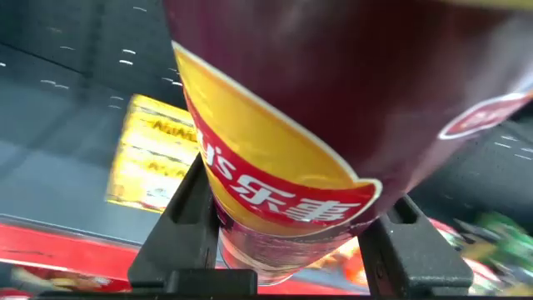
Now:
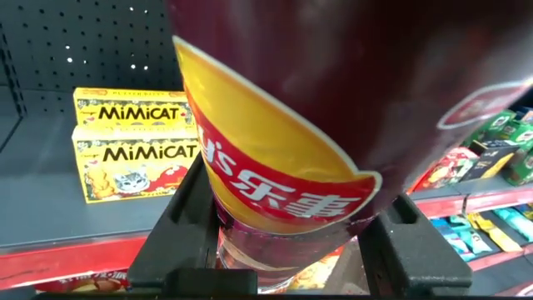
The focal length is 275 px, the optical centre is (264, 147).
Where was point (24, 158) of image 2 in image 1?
[70, 142]
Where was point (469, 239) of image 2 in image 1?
out of view
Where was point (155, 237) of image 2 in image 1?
on the gripper
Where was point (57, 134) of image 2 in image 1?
[104, 128]
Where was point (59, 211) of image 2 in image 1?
[84, 201]
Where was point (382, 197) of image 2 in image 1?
on the gripper
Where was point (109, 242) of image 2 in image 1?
[118, 248]
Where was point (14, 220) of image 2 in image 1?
[44, 198]
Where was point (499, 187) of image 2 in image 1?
out of view
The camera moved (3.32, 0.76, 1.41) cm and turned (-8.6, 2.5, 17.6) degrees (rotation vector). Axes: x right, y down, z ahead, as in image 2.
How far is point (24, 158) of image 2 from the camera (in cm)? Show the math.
In image 1: (70, 142)
Lens distortion: small
Corrected for the turn = (70, 142) rotated by (8.6, -2.5, -17.6) degrees = (54, 163)
Disparity in x = 54 − 24 = 30 px
Pixels from centre = 54 − 264 = -210 px
Depth = (focal length × move right − pixels from centre × move ahead) / disparity = (275 × 3.32 − (-210) × 1.41) / 30 = (913 − (-296.1)) / 30 = 1209.1 / 30 = 40.3 cm
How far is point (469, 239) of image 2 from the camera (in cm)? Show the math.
In image 1: out of view, so can't triangulate
Estimated depth ≈ 89.5 cm
